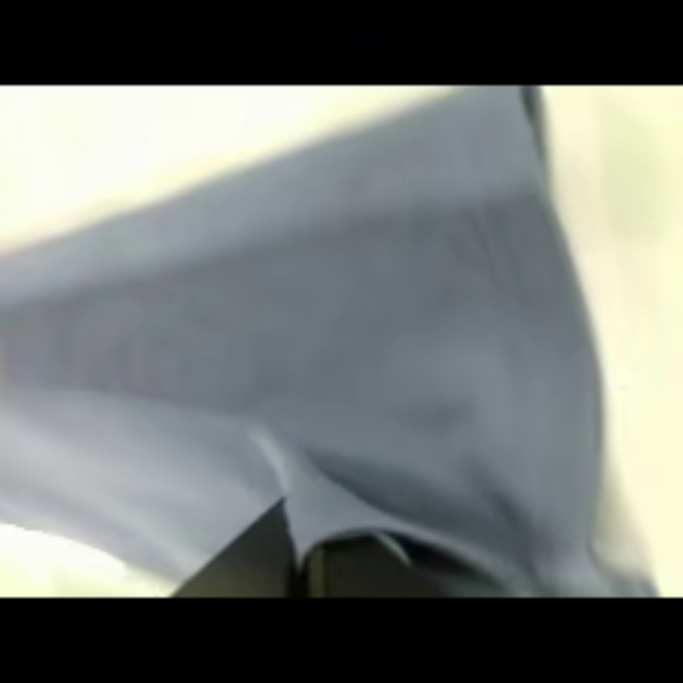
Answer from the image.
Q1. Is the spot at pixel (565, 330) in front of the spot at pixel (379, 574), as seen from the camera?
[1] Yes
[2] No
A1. [2]

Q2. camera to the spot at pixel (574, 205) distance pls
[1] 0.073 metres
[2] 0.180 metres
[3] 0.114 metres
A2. [2]

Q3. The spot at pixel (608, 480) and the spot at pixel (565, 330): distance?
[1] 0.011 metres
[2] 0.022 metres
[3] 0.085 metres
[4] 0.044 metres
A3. [4]

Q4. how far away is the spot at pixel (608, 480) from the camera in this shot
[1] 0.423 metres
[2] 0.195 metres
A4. [2]

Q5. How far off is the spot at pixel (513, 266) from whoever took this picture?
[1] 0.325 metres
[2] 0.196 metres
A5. [2]

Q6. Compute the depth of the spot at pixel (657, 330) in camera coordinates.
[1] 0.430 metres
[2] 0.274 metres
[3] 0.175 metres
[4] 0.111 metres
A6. [3]

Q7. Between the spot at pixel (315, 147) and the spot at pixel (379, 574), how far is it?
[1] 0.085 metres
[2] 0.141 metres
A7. [2]

